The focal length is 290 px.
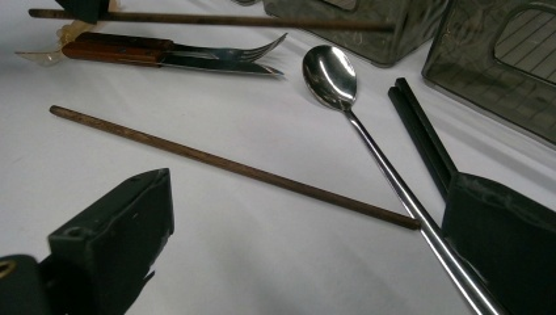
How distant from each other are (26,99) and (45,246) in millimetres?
149

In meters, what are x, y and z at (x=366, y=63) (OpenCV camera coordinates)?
(0.068, -0.072, 0.218)

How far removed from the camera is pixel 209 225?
0.144 m

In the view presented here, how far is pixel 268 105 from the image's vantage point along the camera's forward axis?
0.645 ft

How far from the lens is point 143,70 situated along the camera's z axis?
238 mm

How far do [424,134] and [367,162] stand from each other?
3.8 cm

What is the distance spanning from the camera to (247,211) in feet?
0.482

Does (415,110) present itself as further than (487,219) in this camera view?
Yes

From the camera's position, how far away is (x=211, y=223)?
14.4 centimetres

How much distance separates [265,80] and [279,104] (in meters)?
0.030

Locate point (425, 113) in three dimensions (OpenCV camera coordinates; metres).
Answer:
(0.095, -0.028, 0.182)

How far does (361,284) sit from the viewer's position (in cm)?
12.0

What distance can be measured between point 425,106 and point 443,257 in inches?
3.97

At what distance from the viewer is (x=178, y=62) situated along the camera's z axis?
23.0 cm

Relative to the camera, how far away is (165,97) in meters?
0.212

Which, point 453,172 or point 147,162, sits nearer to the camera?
point 453,172

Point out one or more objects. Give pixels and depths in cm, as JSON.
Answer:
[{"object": "long steel spoon", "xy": [332, 75], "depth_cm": 19.1}]
